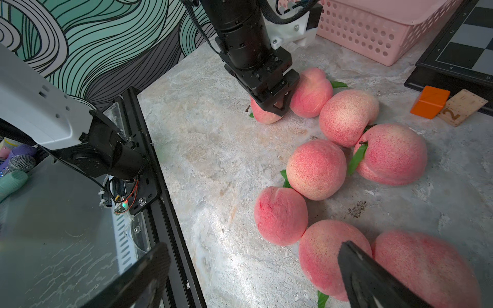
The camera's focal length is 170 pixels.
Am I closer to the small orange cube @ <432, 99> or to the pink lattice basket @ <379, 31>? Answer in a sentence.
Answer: Weighing the small orange cube @ <432, 99> against the pink lattice basket @ <379, 31>, the one closer to the hand is the small orange cube.
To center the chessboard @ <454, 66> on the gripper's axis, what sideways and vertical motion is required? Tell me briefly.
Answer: Go 287 mm right and 80 mm up.
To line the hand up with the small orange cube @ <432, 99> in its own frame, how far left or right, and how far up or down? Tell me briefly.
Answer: You'd move 256 mm right and 41 mm up.
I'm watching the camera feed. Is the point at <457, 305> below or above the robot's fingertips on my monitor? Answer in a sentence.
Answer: The point at <457, 305> appears below the robot's fingertips in the 2D image.
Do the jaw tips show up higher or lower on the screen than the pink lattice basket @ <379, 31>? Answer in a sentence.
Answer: The jaw tips are lower in the image.
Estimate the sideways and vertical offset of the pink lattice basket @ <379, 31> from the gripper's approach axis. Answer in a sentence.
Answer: It's 211 mm right and 128 mm up in the gripper's frame.
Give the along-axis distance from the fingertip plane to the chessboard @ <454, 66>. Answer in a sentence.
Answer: Along where the gripper points, the separation between its tips and the chessboard @ <454, 66> is 209 mm.
